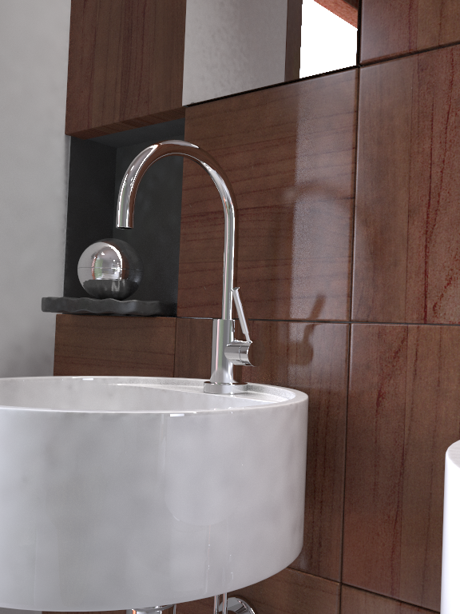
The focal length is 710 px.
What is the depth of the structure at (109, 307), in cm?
115.7
